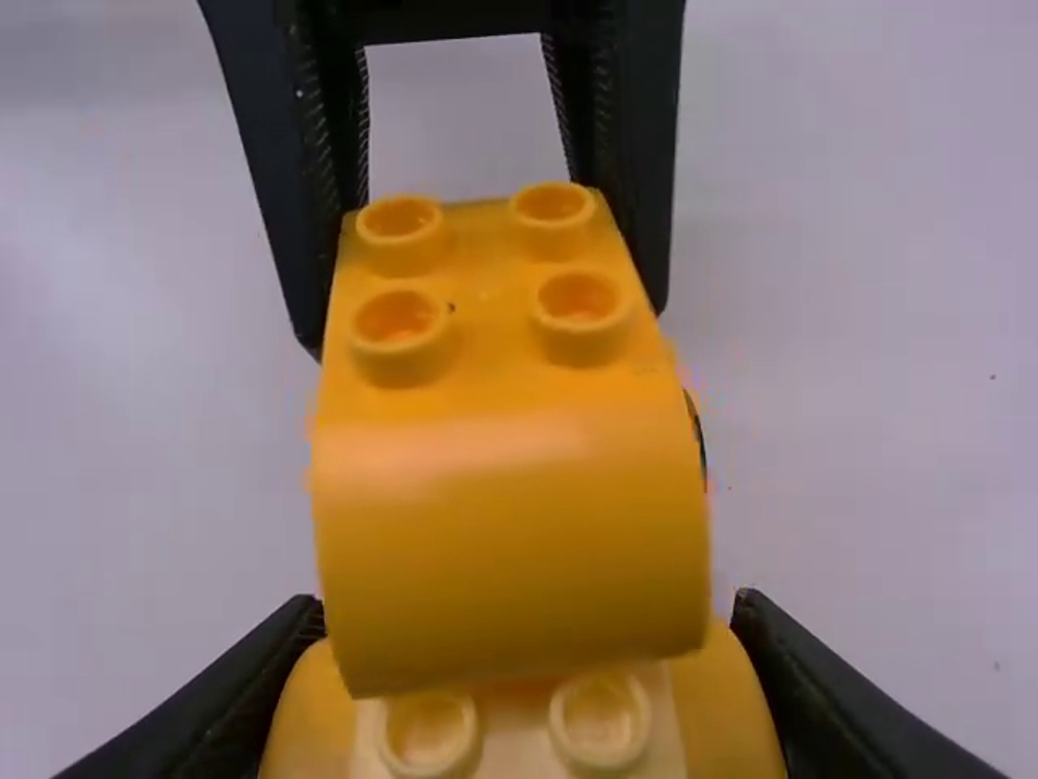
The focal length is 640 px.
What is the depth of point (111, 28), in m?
0.302
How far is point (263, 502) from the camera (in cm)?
12.7
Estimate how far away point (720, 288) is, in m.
0.164
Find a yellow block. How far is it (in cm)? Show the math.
Location: (510, 503)
Edge pixels: (314, 455), (686, 411)
Apparent span = √((686 − 314)² + (455 − 411)²) = 375 px
Physical span ≈ 3.2 cm
Distance from the camera = focal length × physical span ÷ apparent span = 640 × 3.2 ÷ 375 = 5.5 cm
